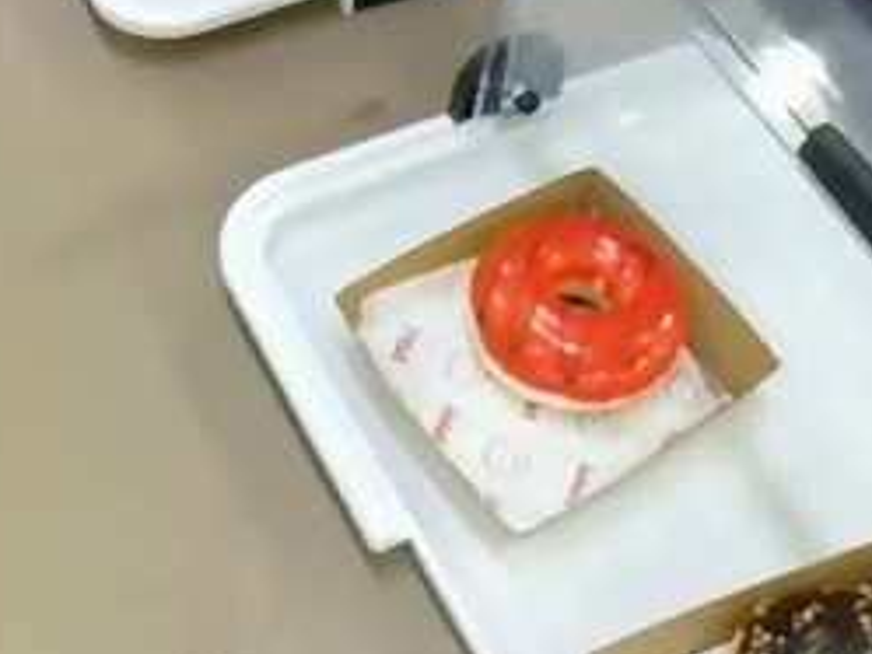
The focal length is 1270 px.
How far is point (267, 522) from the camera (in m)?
0.49
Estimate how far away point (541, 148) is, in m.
0.59
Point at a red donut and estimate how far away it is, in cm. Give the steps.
Location: (576, 299)
Opposite edges: (474, 309), (684, 309)
Span in pixels = 684 - 474 = 210 px
True span: about 8.7 cm
Distance from the camera = focal length * true span / span in pixels = 1270 * 8.7 / 210 = 52.6 cm
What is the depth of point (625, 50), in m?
0.60
